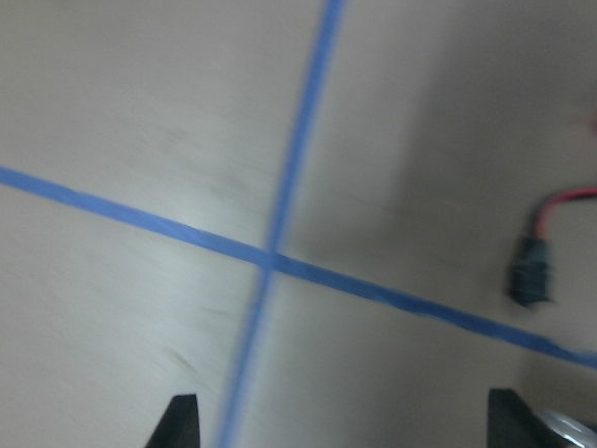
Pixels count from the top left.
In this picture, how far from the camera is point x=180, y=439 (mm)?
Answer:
124 mm
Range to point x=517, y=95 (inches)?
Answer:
10.6 in
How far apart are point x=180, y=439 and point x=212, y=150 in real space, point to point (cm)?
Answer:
18.6 cm
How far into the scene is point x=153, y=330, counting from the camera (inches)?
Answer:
11.6 in
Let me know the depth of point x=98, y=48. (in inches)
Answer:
10.8 in
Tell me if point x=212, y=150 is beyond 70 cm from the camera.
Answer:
No
